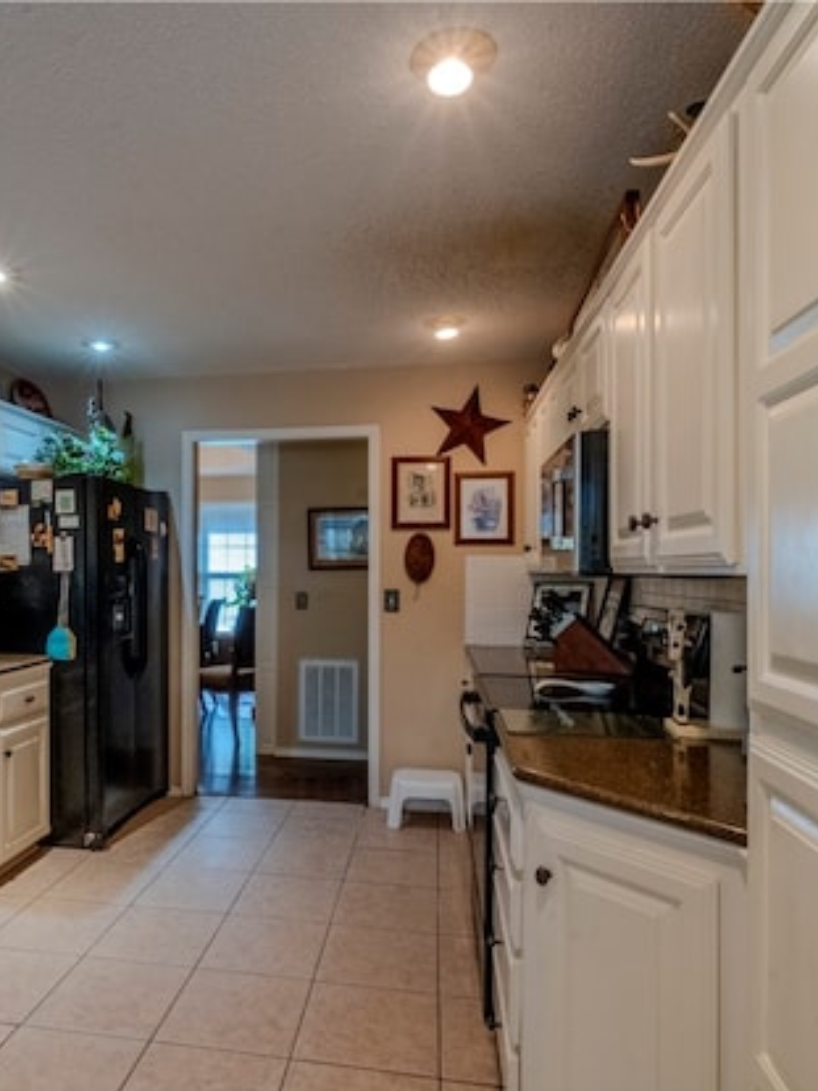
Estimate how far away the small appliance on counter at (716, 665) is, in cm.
174.9
